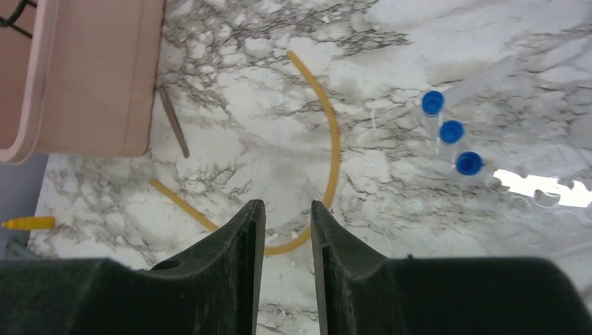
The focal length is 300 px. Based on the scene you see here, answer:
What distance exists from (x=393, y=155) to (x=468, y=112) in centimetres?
6.8

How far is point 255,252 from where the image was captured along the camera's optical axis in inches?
4.64

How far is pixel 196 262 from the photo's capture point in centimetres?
7.4

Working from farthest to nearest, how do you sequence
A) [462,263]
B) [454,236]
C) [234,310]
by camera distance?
[454,236] → [234,310] → [462,263]

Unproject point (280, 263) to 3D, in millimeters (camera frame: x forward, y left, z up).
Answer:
(305, 17, -95)

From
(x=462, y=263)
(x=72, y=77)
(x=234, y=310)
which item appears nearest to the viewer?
(x=462, y=263)

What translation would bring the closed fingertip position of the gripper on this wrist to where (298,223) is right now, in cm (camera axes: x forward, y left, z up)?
(15.2, -0.6, -3.5)

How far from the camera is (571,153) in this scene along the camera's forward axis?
215mm

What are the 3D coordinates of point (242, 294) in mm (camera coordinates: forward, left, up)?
(92, 17, -38)

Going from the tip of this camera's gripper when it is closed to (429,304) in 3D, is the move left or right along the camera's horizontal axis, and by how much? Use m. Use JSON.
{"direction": "right", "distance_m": 0.019}

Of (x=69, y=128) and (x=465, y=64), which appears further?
(x=69, y=128)

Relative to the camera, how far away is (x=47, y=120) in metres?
0.28

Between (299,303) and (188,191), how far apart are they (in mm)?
185

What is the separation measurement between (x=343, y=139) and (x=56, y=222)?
489mm

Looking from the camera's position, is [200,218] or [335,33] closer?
[335,33]

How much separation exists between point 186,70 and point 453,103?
0.31 metres

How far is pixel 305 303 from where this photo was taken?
0.951 feet

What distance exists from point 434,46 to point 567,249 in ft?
0.61

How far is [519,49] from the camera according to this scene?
0.23 metres

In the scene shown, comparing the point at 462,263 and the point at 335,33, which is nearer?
the point at 462,263

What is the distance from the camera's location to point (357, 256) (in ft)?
0.26

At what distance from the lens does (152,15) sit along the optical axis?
395mm

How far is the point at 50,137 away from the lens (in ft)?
0.92

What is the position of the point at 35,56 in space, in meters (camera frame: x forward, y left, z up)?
(0.268, 0.234, 0.101)

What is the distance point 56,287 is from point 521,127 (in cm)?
28.2

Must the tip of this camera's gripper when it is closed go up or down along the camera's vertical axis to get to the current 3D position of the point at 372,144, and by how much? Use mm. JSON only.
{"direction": "up", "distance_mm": 41}

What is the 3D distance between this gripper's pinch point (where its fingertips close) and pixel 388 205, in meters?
0.14
